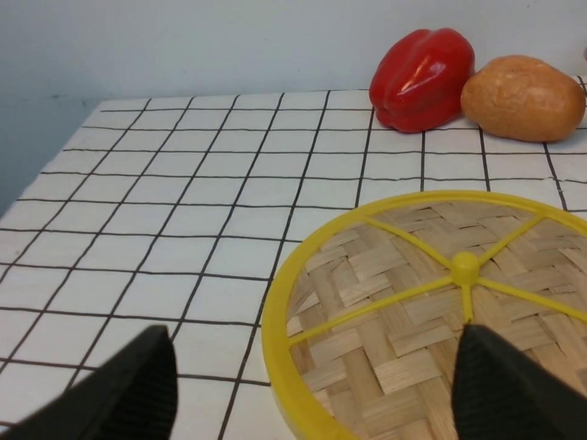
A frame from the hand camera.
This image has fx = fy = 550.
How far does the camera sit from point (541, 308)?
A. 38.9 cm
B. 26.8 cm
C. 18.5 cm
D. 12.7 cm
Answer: B
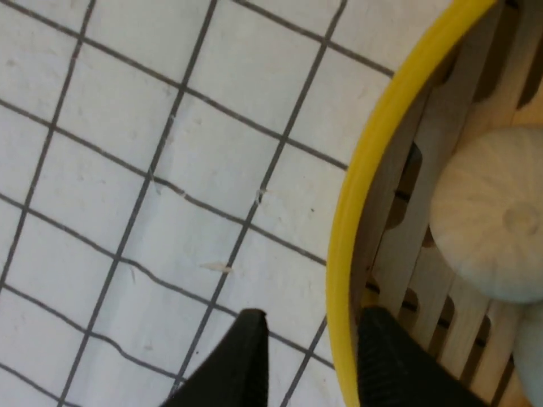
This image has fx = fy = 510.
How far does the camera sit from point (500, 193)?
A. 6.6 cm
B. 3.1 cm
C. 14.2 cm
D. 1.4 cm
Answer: C
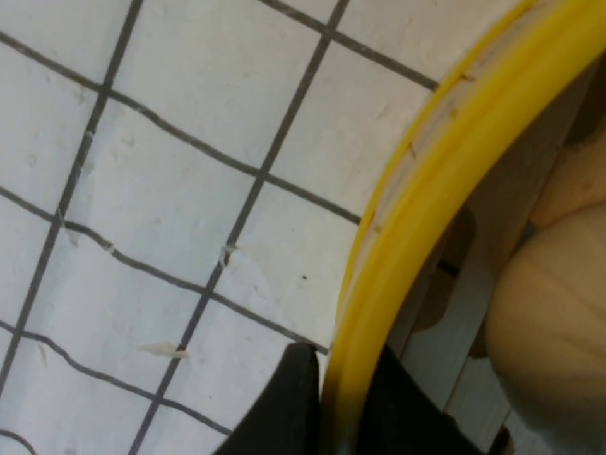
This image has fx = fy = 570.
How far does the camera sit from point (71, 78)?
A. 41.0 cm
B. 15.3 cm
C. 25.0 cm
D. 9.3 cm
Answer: B
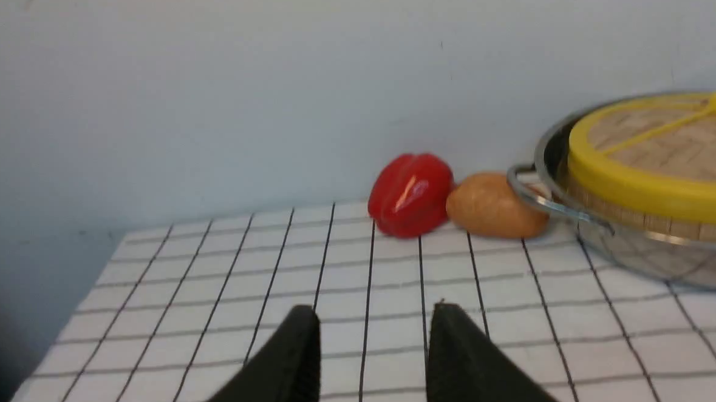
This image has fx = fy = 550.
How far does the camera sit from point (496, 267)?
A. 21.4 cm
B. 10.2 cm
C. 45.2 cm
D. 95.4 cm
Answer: C
